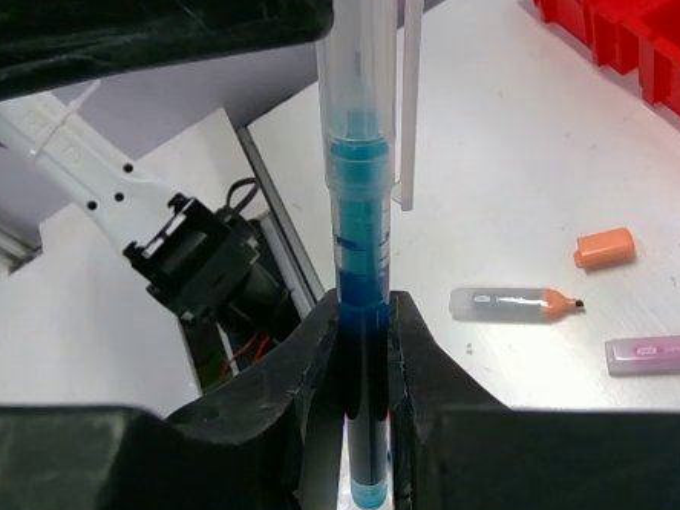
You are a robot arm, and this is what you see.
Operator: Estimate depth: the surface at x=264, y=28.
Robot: About 6.2cm
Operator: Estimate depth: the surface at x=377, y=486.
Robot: About 14.6cm
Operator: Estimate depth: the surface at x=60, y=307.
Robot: About 68.3cm
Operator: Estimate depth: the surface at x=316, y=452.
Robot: About 9.5cm
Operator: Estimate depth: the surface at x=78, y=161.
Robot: About 42.9cm
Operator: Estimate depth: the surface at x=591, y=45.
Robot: About 53.2cm
